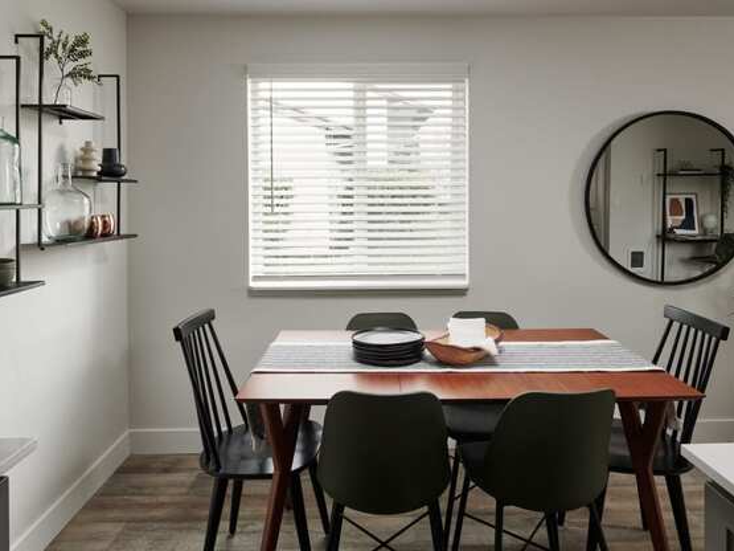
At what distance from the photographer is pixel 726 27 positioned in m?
3.82

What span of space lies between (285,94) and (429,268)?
127 cm

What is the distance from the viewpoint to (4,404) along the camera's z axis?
250 centimetres

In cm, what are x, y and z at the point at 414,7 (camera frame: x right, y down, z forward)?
(25, -142, 362)

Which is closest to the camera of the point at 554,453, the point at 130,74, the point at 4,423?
the point at 554,453

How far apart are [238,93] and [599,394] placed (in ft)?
8.62

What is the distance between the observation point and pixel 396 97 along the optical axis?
12.6 feet

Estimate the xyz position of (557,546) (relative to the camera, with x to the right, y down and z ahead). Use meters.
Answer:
(0.70, 1.00, 2.53)

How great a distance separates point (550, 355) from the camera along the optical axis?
9.13 ft

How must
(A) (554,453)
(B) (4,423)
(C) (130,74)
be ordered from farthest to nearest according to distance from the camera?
(C) (130,74)
(B) (4,423)
(A) (554,453)

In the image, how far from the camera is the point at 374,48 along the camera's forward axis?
3795mm

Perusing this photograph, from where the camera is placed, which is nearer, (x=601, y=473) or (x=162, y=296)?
(x=601, y=473)

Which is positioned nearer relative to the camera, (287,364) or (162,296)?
(287,364)

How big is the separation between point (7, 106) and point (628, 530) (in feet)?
9.96

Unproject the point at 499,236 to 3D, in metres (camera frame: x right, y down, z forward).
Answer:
(0.75, -0.22, 3.88)

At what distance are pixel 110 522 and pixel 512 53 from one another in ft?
10.3

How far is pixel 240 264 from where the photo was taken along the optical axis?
3.87 m

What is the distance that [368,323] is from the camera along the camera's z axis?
334 centimetres

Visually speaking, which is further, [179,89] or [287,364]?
[179,89]

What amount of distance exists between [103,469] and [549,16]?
339 centimetres

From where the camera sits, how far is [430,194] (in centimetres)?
390

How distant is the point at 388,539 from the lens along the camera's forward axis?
9.19ft

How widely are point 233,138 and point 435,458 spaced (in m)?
2.37
